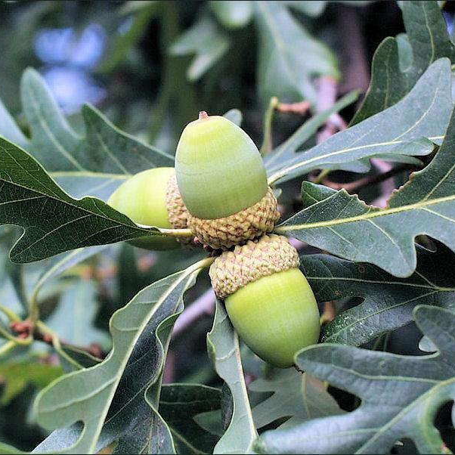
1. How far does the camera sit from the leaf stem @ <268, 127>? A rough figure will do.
around 28 cm
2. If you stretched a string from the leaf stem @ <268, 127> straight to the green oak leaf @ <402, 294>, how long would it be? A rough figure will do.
around 10 cm
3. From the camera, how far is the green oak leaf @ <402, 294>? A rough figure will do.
around 19 cm
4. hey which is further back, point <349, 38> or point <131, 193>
point <349, 38>
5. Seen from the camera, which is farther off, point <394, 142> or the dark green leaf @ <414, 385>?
point <394, 142>
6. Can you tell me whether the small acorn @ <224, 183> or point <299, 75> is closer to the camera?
the small acorn @ <224, 183>
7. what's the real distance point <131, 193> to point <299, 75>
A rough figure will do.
around 12 cm
